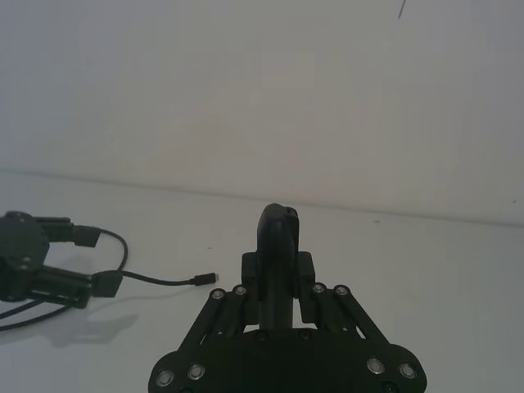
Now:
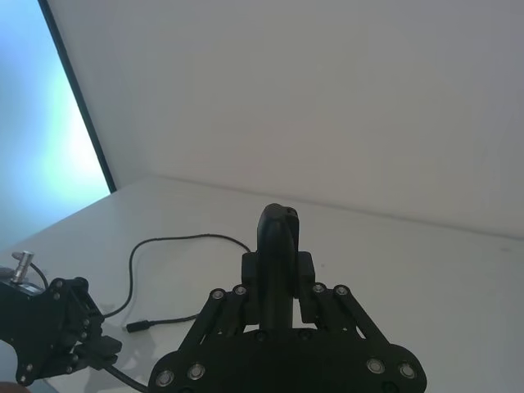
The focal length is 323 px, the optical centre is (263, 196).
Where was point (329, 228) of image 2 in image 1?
[216, 216]
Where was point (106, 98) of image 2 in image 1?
out of view
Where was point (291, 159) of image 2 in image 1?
[175, 145]
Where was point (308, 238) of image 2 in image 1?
[193, 226]
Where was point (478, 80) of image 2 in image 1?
[351, 69]
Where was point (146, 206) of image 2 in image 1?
out of view
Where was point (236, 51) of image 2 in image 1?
[113, 16]
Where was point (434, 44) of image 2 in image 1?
[314, 31]
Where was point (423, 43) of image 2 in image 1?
[305, 29]
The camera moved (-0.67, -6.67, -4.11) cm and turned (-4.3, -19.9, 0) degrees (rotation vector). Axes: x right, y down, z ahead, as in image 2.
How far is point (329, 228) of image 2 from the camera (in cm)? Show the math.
In image 1: (216, 216)
Lens distortion: small
Without the rotation = (216, 216) rotated by (4.3, 19.9, 0) degrees = (329, 192)
Shift in y = 192 - 228 = -36 px
Pixels from centre = 192 - 196 = -4 px
Depth = (focal length × move down - pixels from centre × move ahead) / shift = (323 × (-6.67) - (-4) × (-4.11)) / (-36) = (-2154.41 - 16.44) / (-36) = -2170.85 / (-36) = 60.3 cm
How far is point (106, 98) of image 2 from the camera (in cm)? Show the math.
In image 1: out of view, so can't triangulate
Estimated depth ≈ 85.1 cm
